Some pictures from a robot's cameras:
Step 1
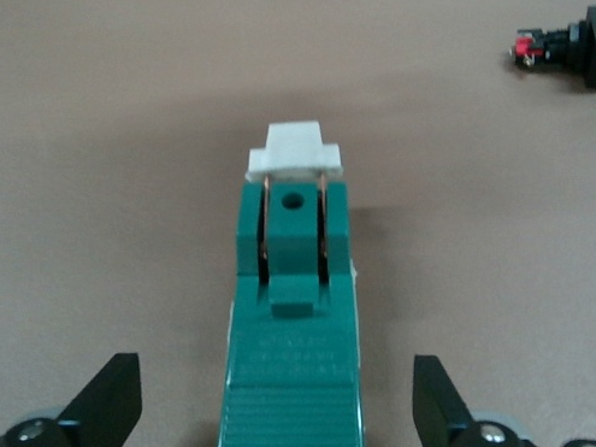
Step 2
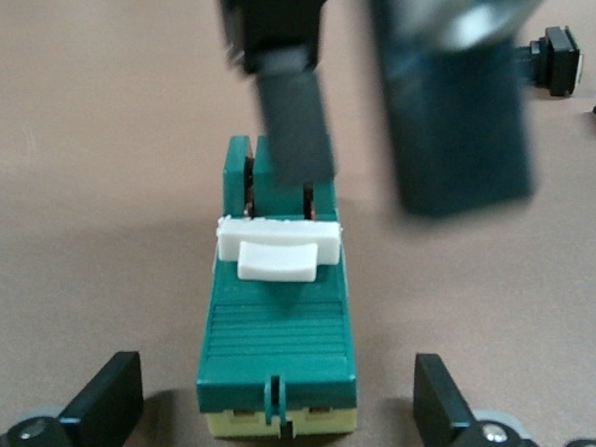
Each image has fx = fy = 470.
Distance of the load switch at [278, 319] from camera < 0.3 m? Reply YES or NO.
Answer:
YES
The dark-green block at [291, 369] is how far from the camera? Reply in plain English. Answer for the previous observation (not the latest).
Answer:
In camera coordinates, the dark-green block at [291, 369] has a depth of 0.150 m.
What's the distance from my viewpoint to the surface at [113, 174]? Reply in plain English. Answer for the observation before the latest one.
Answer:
Relative to the camera, the surface at [113, 174] sits at a depth of 0.260 m.
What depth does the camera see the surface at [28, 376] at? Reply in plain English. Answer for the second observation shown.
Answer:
The depth of the surface at [28, 376] is 0.161 m.
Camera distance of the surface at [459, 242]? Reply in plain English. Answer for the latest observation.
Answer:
The surface at [459, 242] is at a depth of 0.204 m.
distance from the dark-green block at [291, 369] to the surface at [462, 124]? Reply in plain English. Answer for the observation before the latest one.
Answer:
The direct distance between the dark-green block at [291, 369] and the surface at [462, 124] works out to 0.189 m.
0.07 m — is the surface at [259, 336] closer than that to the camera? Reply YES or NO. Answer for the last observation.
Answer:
NO
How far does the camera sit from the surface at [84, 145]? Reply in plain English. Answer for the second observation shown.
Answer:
The surface at [84, 145] has a depth from the camera of 0.280 m.
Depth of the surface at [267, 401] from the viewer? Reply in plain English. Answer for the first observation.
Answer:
The camera sees the surface at [267, 401] at a depth of 0.144 m.
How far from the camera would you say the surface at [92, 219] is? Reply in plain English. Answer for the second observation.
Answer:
The camera's distance to the surface at [92, 219] comes out to 0.225 m.
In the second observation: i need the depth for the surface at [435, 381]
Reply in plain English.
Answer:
Measured from the camera, the surface at [435, 381] is 0.132 m away.
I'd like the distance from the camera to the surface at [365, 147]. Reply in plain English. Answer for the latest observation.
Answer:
The camera is separated from the surface at [365, 147] by 0.269 m.
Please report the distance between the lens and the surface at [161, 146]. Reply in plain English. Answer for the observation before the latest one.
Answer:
The surface at [161, 146] lies at roughly 0.273 m from the camera.
